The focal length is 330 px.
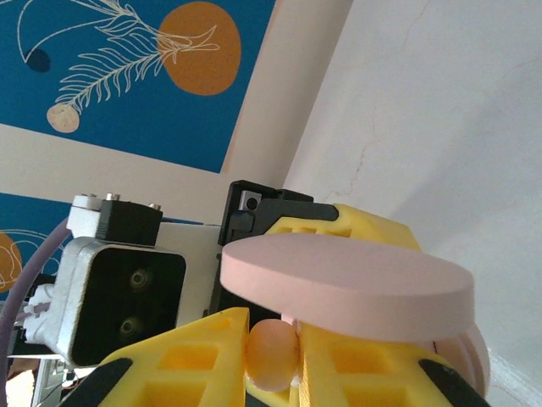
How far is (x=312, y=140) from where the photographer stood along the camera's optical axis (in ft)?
2.199

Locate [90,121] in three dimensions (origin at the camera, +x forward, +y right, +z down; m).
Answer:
(0.591, -0.320, -0.144)

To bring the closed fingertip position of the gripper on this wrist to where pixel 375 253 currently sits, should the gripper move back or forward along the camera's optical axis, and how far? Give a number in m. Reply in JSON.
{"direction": "back", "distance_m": 0.017}

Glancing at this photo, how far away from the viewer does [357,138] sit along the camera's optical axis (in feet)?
1.841

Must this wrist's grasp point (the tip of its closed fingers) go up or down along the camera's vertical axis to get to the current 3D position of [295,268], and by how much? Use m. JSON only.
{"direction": "up", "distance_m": 0.021}

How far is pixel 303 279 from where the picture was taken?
0.201ft

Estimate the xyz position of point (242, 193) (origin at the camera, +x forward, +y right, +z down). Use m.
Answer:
(0.169, -0.013, -0.004)

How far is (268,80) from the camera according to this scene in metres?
0.689

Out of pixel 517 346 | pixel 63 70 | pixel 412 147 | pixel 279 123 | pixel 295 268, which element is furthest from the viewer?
pixel 279 123

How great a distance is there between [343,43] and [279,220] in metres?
0.614

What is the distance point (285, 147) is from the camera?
768mm

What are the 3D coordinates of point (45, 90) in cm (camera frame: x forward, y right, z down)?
(54.7, -37.1, -18.6)

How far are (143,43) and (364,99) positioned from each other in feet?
1.299

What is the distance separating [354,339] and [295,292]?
20 millimetres

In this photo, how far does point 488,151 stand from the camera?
373 mm

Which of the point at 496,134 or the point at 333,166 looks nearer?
the point at 496,134

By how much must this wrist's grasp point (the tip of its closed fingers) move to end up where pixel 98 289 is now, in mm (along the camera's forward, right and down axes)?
(17, -59, -5)

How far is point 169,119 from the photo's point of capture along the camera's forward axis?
64.3 centimetres

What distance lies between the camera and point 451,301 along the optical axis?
5.6 cm

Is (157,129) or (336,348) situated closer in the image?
(336,348)

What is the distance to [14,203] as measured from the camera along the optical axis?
59.4cm

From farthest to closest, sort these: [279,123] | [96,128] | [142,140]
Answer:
1. [279,123]
2. [142,140]
3. [96,128]

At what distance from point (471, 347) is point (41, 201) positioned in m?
0.712

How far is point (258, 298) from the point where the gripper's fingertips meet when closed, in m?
0.030

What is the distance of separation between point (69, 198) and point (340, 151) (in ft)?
1.693

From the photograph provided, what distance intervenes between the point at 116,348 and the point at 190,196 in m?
0.622

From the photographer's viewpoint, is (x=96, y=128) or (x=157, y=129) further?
(x=157, y=129)
